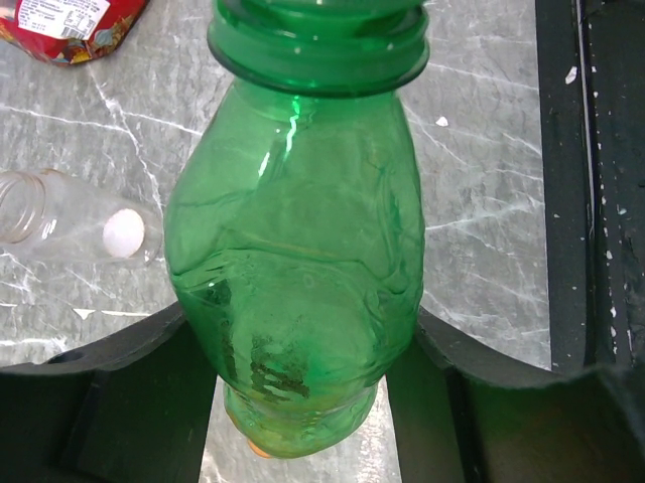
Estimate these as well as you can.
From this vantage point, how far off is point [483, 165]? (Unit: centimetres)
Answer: 30.6 cm
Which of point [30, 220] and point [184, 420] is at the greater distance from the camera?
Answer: point [30, 220]
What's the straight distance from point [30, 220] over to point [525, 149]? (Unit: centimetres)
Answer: 36.4 cm
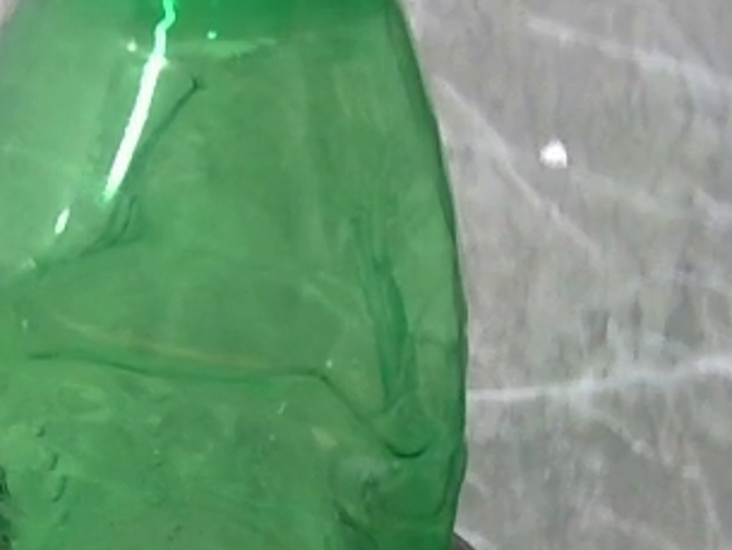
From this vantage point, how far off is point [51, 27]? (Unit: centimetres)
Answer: 7.2 cm
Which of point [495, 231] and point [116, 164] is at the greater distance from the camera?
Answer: point [495, 231]
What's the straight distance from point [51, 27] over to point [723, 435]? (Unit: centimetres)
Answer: 27.8 cm
